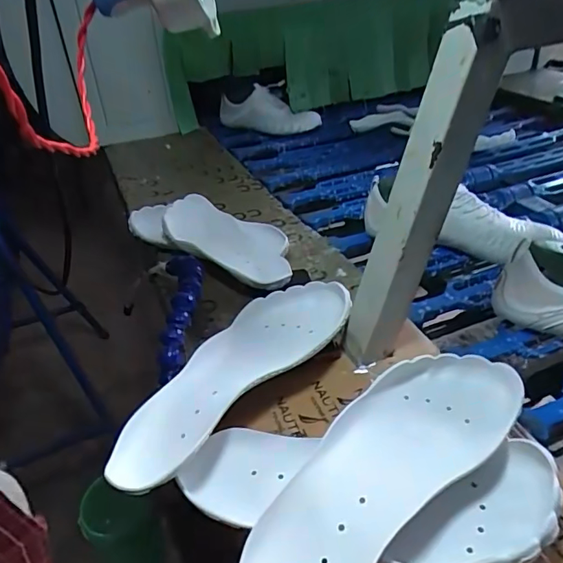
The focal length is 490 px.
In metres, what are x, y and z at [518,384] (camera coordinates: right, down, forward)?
(0.200, 0.087, 0.417)

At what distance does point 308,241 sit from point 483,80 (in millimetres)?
400

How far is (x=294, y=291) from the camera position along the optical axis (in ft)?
1.826

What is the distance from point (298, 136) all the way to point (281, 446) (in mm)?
977

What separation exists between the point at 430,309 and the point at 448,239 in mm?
135

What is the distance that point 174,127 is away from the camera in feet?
3.600

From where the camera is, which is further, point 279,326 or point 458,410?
point 279,326

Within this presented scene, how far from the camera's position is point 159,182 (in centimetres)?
91.8

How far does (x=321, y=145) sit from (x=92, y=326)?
1004 millimetres

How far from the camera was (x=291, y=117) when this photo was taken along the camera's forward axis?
130.4cm

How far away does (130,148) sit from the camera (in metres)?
1.099

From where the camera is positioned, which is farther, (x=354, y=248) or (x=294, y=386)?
(x=354, y=248)

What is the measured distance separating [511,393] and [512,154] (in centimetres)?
89.7

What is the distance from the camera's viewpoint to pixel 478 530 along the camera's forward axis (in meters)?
0.353

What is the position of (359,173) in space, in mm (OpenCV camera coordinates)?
(163, -225, 1026)

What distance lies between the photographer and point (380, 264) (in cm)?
47.6

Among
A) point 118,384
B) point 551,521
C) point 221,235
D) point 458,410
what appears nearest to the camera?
point 551,521

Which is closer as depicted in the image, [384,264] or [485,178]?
[384,264]

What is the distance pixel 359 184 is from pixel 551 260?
0.495m

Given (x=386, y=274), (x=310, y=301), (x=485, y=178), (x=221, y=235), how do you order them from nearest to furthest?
1. (x=386, y=274)
2. (x=310, y=301)
3. (x=221, y=235)
4. (x=485, y=178)

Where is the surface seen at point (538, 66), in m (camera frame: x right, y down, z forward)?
(0.865, -0.724, 1.656)

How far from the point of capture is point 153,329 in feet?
5.428

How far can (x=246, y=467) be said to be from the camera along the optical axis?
1.315 feet
